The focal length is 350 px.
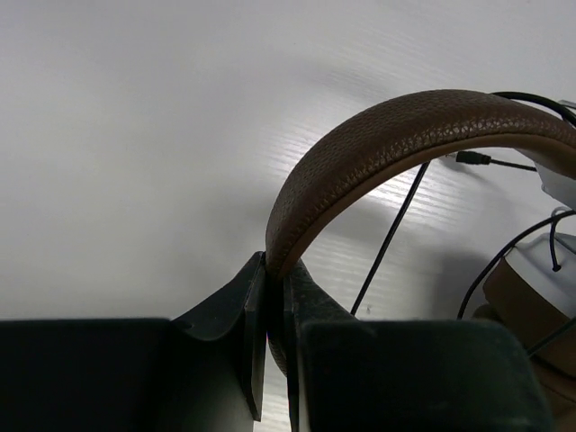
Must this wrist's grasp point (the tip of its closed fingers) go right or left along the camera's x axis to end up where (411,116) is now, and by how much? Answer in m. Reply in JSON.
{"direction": "right", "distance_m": 0.042}

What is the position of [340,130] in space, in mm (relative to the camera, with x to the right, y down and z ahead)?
(17, -31, 120)

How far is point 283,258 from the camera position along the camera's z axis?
0.381 ft

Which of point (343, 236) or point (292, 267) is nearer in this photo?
point (292, 267)

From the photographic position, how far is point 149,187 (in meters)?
0.20

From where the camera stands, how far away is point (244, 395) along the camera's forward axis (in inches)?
2.95

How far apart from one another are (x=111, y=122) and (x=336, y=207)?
154 millimetres

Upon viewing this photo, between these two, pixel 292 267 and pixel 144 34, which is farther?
pixel 144 34

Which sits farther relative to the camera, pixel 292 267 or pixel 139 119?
pixel 139 119

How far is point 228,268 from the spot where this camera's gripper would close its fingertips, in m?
0.06

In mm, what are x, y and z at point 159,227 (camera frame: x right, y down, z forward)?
(-73, 3, 197)

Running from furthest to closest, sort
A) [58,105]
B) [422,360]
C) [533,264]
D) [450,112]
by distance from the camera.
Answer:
[58,105] > [533,264] > [450,112] > [422,360]

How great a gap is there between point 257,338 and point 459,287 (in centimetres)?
17.9

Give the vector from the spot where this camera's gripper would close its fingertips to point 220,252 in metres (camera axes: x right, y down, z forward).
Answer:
(-0.034, 0.002, 0.053)

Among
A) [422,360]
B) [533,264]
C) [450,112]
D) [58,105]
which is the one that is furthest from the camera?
[58,105]

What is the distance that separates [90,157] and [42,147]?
0.03 meters

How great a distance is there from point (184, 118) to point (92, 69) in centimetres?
5.6

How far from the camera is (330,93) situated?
22.1cm

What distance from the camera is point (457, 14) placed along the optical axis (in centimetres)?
24.1

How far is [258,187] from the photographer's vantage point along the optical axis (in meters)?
0.21

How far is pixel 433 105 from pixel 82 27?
0.20 meters

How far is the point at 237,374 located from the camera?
0.219ft

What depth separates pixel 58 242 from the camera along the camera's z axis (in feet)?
0.61

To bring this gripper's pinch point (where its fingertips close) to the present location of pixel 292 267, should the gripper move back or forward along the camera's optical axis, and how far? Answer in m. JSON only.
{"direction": "back", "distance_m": 0.031}

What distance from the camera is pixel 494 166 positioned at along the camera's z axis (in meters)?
0.24

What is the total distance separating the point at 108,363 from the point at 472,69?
27.8 cm

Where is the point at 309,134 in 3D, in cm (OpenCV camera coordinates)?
(1.1, -5.3, 21.6)
